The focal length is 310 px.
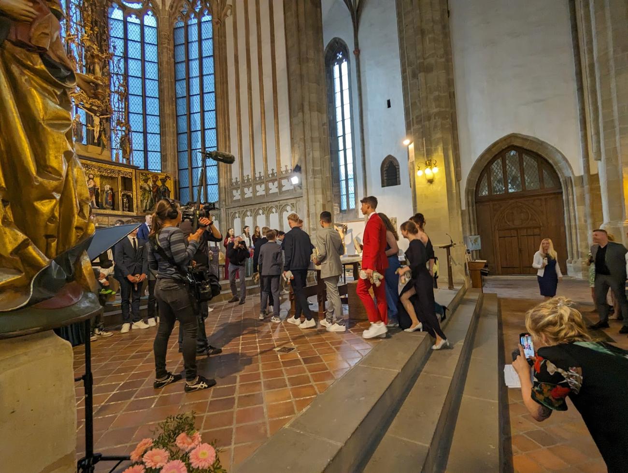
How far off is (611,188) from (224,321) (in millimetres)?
9166

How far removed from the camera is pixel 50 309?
1098mm

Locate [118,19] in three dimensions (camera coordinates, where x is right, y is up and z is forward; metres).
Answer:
(-10.10, 11.18, 16.19)

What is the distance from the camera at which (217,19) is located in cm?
1547

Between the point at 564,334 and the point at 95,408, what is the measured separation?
3.08 m

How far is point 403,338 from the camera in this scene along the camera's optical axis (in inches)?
134

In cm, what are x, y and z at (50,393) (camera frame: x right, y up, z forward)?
(-93, -55, 111)

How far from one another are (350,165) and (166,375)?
46.7ft

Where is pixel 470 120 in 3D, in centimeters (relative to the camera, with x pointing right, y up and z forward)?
(591, 439, 1183)

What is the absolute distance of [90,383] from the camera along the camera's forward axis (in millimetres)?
1467

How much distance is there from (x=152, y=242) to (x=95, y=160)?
11.3 meters

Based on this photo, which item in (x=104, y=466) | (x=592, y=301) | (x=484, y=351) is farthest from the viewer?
(x=592, y=301)

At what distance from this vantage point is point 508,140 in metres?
11.3

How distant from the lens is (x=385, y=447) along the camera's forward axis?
78.1 inches

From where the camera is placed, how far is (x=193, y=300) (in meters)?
2.71

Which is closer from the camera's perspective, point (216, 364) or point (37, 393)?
point (37, 393)

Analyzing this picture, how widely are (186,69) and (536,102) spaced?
15980 mm

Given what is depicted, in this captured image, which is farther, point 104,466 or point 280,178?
point 280,178

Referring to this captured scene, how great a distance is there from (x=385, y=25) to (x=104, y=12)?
13292 millimetres

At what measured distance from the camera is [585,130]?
10.0 m

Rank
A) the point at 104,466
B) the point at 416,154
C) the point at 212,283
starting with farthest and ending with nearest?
the point at 416,154
the point at 212,283
the point at 104,466

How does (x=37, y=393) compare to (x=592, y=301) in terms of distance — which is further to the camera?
(x=592, y=301)

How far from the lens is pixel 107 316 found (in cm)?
532
